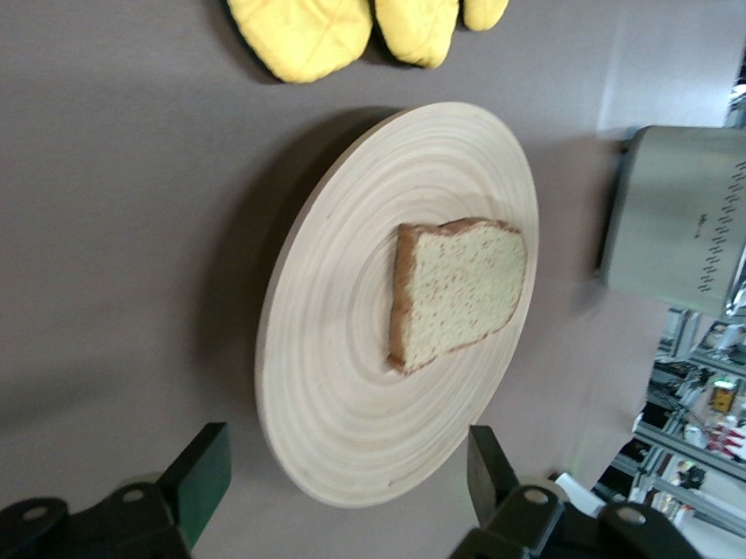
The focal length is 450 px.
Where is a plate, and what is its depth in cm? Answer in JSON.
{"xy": [356, 431], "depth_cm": 33.1}
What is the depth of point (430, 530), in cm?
53.4
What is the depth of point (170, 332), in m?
0.238
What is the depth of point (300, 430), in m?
0.276
